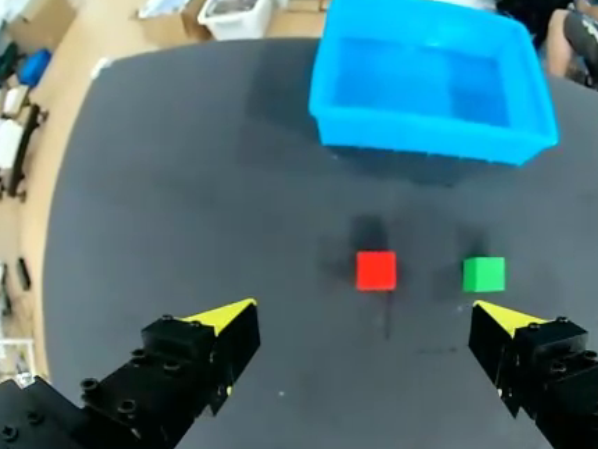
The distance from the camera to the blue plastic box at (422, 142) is 10 in.
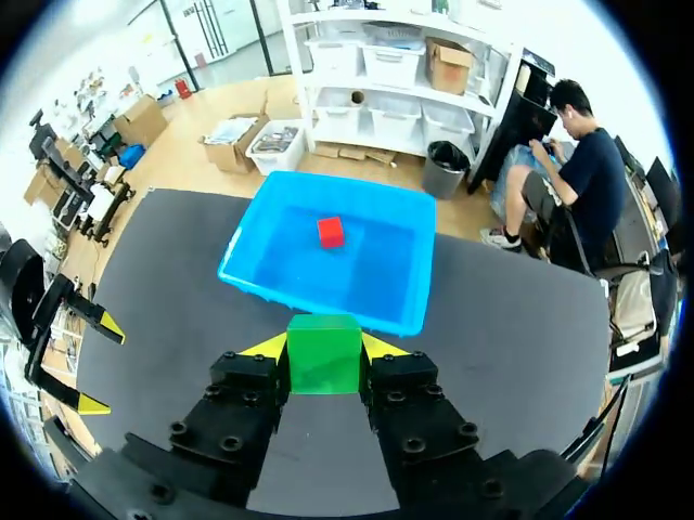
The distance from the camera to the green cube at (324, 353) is 4 in.
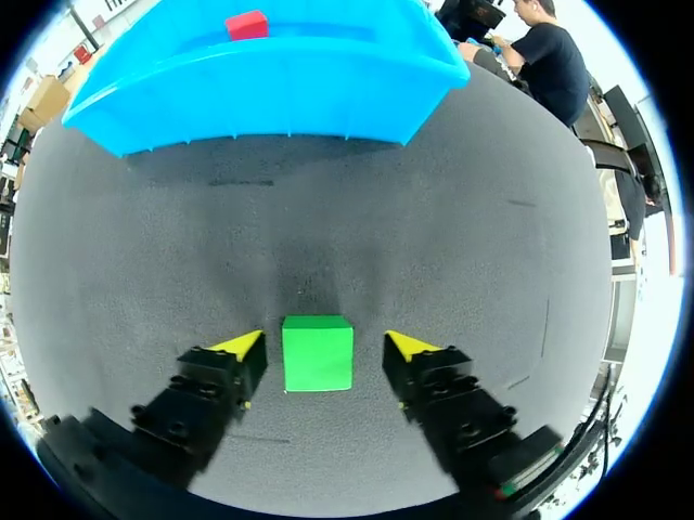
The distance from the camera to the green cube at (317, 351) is 3 in.
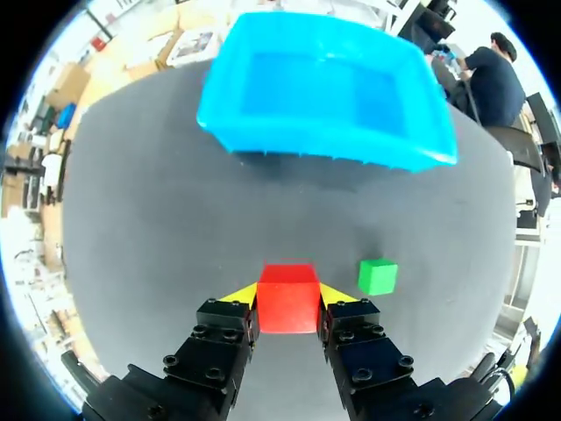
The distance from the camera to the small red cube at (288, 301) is 4 in.
